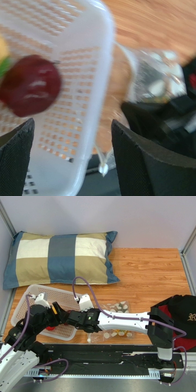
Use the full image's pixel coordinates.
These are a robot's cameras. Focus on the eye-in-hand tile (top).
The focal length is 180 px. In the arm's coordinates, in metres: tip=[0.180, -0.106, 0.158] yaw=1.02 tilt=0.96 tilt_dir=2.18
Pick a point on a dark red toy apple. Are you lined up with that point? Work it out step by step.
Dark red toy apple: pixel (29, 85)
Spot straight below the gripper: (35, 111)
Error right in the image ≈ -0.012 m
Error up in the image ≈ 0.035 m
Image right, in the arm's axes = (cos(yaw), sin(yaw)) = (cos(1.02), sin(1.02)) = (0.523, 0.852)
Image up, in the arm's axes = (-sin(yaw), cos(yaw)) = (-0.852, 0.523)
Move = error right × image right + error up × image up = -0.012 × (0.523, 0.852) + 0.035 × (-0.852, 0.523) = (-0.036, 0.008) m
New position = tip + move = (0.180, -0.106) + (-0.036, 0.008) = (0.144, -0.098) m
Length of the move = √((-0.036)² + 0.008²) = 0.037 m
Lined up (within 0.02 m)? 0.037 ≥ 0.02, so no
